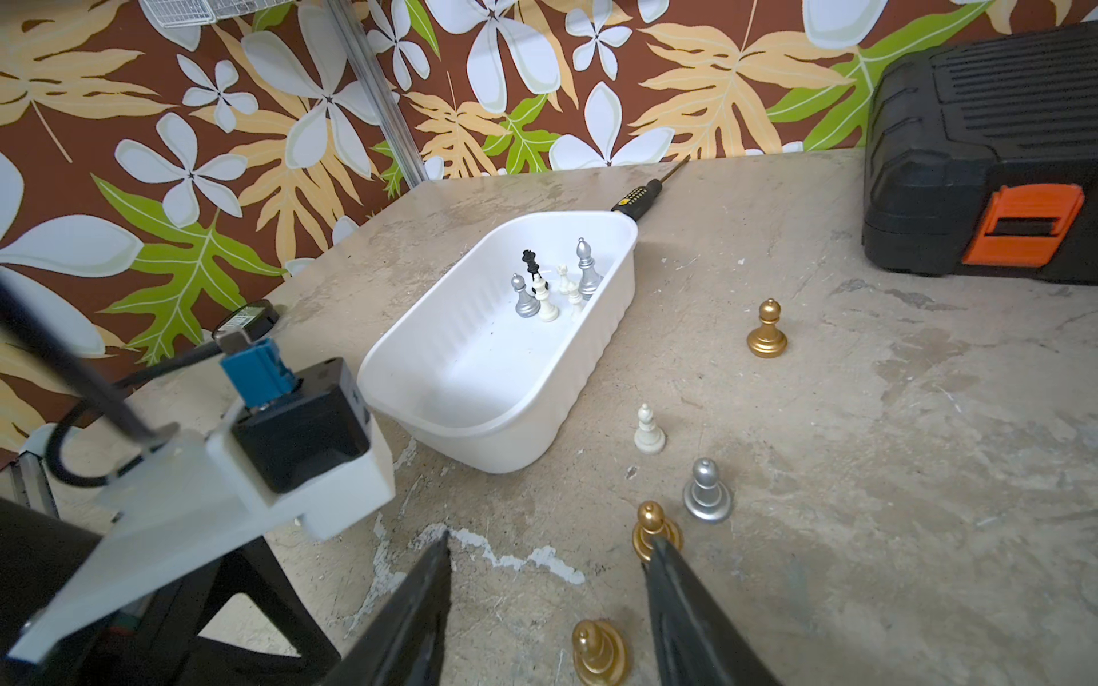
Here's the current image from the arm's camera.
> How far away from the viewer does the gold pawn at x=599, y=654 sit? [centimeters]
16.7 centimeters.
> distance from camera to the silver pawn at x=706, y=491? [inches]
8.1 inches.
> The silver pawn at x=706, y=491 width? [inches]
1.0 inches.
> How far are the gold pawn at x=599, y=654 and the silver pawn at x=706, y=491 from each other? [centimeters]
9.0 centimeters.
